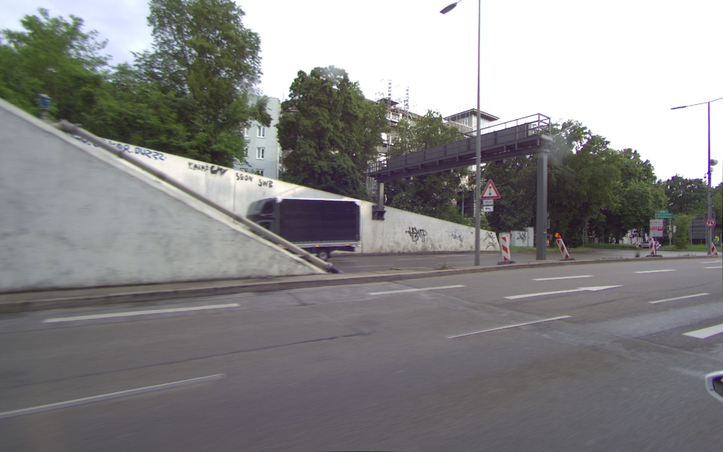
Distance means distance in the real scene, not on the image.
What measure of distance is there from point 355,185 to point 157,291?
74.9 ft

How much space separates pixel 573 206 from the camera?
44.1 metres

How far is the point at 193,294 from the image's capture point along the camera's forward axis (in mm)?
7925

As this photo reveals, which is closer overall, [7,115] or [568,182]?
[7,115]

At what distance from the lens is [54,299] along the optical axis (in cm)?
665

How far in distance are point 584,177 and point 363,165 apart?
944 inches

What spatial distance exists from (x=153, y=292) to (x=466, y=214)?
2995cm

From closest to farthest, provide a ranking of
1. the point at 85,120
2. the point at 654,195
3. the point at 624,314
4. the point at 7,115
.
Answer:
the point at 624,314 < the point at 7,115 < the point at 85,120 < the point at 654,195

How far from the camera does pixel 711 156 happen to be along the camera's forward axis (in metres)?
28.2

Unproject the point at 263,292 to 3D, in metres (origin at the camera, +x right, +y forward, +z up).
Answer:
(-2.21, 8.13, -1.35)

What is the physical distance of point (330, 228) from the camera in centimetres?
2027

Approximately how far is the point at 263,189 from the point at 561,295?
18601 mm

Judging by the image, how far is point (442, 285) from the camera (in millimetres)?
9470

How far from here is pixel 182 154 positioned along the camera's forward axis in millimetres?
20677

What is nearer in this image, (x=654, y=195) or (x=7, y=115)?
(x=7, y=115)

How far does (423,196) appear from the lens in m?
34.2

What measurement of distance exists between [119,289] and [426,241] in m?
24.9

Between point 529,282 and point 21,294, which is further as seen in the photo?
point 529,282

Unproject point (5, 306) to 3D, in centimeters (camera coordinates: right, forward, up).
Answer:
(-612, 631, -127)

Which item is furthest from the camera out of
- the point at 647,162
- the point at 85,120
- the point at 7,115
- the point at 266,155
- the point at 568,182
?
the point at 647,162

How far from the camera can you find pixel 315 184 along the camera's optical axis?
27.5 m

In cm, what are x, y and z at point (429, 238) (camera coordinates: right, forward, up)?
(535, 3057, -79)

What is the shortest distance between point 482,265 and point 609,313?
682 cm
